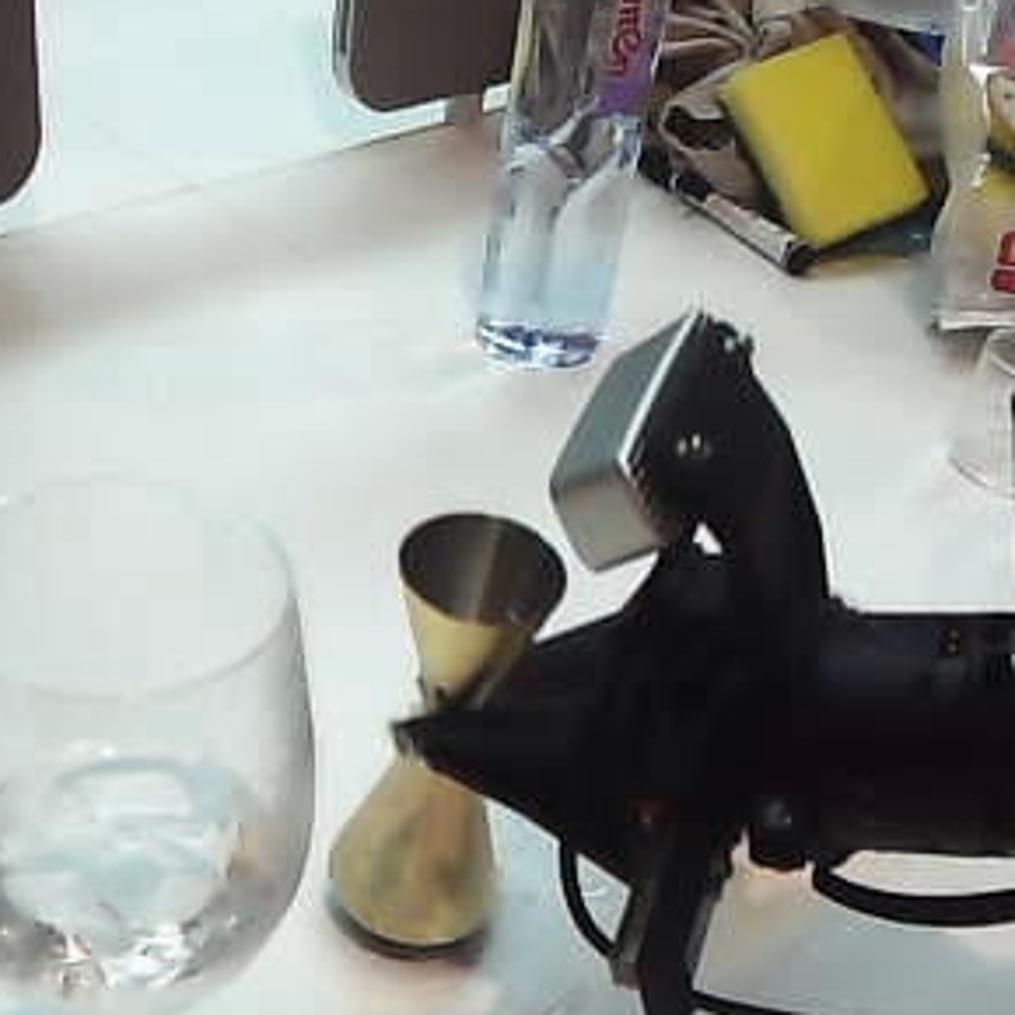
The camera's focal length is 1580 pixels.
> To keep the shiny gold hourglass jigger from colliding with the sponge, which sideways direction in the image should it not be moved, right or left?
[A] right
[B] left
A
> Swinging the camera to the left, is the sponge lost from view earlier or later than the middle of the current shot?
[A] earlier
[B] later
A
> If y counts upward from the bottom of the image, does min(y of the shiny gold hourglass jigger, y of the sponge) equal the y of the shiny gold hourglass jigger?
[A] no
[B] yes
B
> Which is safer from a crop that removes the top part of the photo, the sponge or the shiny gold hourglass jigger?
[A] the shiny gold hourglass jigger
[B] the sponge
A
